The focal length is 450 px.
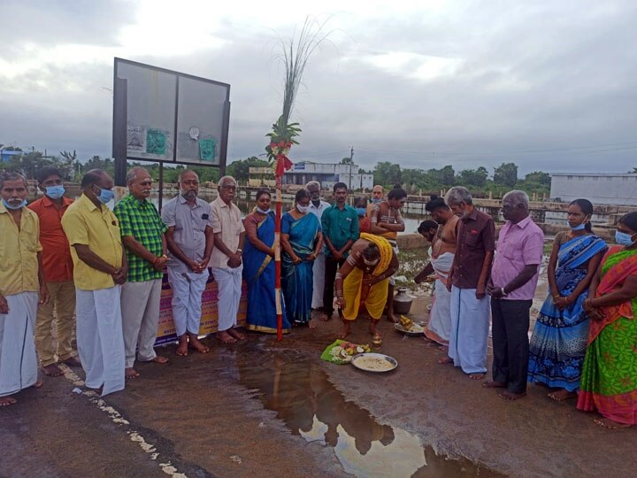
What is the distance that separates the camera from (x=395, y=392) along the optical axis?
4.09 m

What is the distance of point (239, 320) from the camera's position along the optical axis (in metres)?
5.71

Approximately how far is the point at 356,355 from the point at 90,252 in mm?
2794

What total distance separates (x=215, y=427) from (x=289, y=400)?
2.41 feet

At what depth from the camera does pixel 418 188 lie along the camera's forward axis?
2015 inches

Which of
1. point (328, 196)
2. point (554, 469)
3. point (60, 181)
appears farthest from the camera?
point (328, 196)

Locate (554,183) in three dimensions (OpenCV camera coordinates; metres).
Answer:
(23.32, -5.47, 44.19)

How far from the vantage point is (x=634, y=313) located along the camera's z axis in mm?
3451

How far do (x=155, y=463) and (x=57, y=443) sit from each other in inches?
29.2

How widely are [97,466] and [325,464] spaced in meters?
1.42

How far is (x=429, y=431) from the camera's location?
135 inches

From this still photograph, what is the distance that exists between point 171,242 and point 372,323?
256 centimetres

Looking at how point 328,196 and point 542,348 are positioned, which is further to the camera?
point 328,196

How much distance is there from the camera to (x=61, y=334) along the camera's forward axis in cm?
432

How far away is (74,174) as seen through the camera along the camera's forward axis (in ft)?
121

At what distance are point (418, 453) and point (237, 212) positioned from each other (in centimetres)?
325

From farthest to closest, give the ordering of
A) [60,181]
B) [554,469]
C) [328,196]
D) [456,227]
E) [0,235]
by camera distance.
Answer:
[328,196]
[456,227]
[60,181]
[0,235]
[554,469]

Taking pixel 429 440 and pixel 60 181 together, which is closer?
pixel 429 440

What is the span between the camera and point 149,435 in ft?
10.3

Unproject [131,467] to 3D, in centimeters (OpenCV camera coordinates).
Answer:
(-116, 142, 277)

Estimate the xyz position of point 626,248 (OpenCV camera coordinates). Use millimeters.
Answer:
(2469, 74, 3578)

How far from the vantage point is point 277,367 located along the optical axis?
4.55 m

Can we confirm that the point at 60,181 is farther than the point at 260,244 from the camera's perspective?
No
